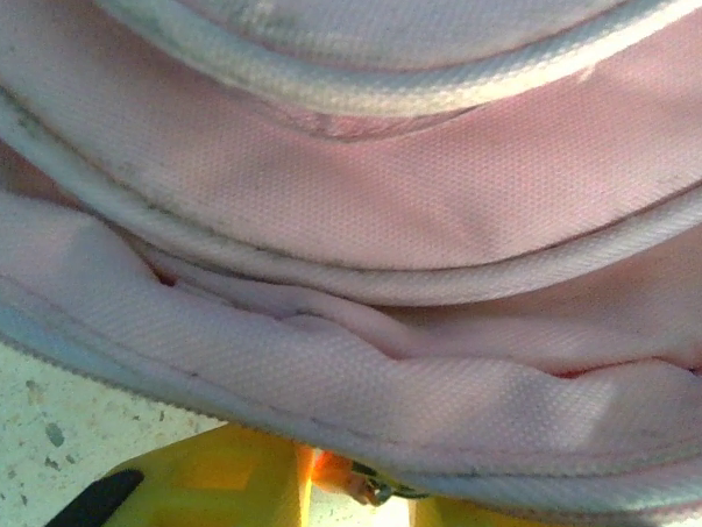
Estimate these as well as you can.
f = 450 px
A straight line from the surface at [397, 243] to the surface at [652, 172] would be 4.3 cm long.
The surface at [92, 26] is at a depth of 6.8 cm.
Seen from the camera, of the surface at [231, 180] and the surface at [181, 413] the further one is the surface at [181, 413].
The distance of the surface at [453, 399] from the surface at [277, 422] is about 2.4 cm.
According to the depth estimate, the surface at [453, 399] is 6.1 cm from the camera.
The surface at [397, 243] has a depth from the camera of 7.2 cm.
